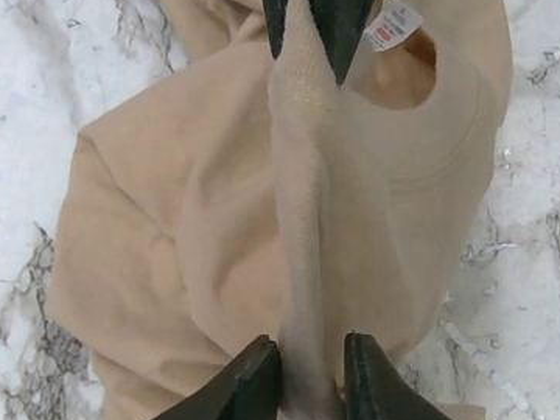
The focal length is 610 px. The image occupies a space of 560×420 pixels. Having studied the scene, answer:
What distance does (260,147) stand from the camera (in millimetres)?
324

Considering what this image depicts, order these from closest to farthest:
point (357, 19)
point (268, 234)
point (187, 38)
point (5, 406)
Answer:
point (357, 19), point (268, 234), point (5, 406), point (187, 38)

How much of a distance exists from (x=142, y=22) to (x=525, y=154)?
0.25 metres

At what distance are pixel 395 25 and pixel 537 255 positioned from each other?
17.9cm

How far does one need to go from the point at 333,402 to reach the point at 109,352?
0.21m

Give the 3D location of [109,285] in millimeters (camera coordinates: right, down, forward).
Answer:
(-91, 41, 336)

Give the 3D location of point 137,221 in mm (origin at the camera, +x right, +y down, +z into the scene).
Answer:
(-77, 7, 346)

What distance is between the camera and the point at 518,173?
0.35 meters

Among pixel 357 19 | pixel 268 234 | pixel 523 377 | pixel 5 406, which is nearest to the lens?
pixel 357 19

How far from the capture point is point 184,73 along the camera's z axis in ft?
1.14

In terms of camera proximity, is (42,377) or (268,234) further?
(42,377)

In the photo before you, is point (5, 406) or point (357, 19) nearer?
point (357, 19)

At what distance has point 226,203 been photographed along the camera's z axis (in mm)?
302

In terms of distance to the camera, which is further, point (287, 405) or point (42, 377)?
point (42, 377)

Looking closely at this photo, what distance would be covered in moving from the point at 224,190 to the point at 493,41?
16.2 centimetres

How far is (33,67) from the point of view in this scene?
1.345 ft

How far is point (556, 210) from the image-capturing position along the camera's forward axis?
0.34 metres

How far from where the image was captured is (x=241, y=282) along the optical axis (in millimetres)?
295

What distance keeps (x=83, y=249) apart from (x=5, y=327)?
0.07 m

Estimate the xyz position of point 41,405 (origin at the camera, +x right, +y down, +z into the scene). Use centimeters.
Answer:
(-13.6, 11.2, 35.3)

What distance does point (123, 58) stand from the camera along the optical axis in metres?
0.40

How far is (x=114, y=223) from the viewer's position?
13.67 inches
